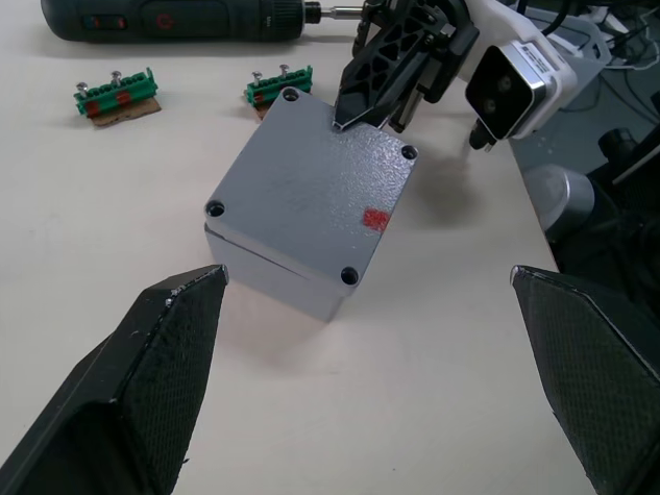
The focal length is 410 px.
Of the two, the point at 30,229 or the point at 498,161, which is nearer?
the point at 30,229

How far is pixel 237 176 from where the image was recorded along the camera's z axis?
17.1cm

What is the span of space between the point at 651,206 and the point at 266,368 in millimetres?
358

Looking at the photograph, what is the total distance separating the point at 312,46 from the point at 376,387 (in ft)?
0.832

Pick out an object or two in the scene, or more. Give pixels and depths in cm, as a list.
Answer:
- lid (309,175): 17.5 cm

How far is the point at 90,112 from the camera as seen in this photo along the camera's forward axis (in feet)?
0.798

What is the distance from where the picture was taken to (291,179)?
0.173 metres

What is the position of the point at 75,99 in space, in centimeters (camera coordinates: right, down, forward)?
(-16.2, -9.4, 25.7)

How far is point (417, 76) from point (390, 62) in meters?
0.024

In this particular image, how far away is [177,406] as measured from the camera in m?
0.071

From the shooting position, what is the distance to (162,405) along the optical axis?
2.58 inches

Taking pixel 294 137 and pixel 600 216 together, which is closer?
pixel 294 137

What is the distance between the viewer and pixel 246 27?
0.289 meters

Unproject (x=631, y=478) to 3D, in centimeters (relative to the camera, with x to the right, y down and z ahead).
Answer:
(4.6, 3.6, 6.3)

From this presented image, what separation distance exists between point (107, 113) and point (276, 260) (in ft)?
0.558

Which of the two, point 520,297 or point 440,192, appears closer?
point 520,297

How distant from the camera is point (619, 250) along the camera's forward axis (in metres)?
0.334

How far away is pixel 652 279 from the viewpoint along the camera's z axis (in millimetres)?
300
